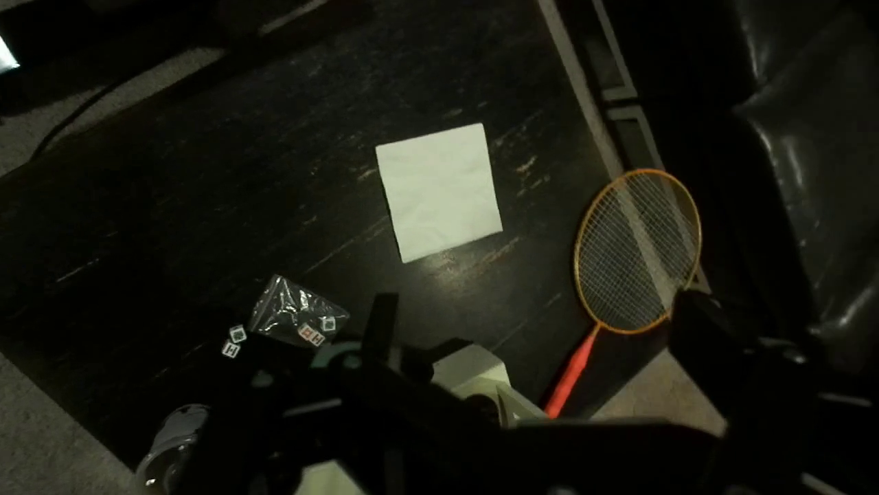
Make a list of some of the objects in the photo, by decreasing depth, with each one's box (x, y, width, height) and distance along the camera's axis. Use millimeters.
orange badminton racket: [545, 169, 157, 249]; 886 mm
white paper napkin: [376, 124, 126, 139]; 722 mm
clear plastic bag: [248, 275, 102, 72]; 655 mm
clear plastic container: [133, 404, 76, 91]; 493 mm

